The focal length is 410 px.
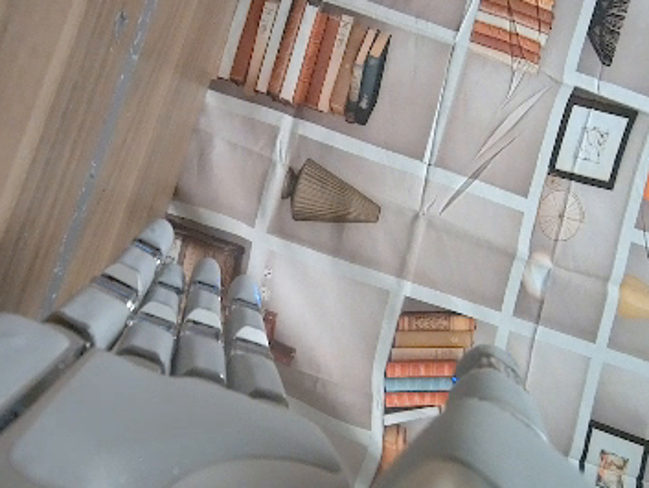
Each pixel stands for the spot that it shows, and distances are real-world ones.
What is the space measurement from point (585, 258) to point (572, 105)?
0.194 meters

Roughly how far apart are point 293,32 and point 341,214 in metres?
0.234

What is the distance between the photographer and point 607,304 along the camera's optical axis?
65.2 cm

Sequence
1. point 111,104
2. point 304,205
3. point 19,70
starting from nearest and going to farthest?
point 19,70 < point 111,104 < point 304,205

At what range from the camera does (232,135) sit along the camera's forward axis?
1.776 ft

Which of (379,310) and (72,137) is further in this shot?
(379,310)

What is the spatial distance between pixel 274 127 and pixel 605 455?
61.3 centimetres

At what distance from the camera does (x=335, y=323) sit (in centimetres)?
55.0

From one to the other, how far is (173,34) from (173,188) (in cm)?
20.0

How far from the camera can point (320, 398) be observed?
0.524m

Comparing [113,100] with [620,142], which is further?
[620,142]

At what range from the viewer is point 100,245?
29.7 centimetres

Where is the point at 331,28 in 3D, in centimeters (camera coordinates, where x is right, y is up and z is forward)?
(0.3, 26.5, 58.8)

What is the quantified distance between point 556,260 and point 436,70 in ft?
0.949

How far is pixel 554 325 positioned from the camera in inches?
24.85

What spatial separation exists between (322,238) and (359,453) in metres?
0.263

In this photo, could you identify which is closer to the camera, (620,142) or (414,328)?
(414,328)

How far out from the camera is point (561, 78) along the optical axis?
0.660m

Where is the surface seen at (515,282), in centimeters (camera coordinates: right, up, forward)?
(25.0, -5.2, 62.2)

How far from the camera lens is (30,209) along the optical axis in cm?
18.5

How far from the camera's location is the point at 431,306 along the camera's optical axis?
590mm

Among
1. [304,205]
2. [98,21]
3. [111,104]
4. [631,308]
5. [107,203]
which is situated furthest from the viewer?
[631,308]

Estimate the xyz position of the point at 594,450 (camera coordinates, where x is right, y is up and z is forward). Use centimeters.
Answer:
(36.0, -26.5, 63.2)
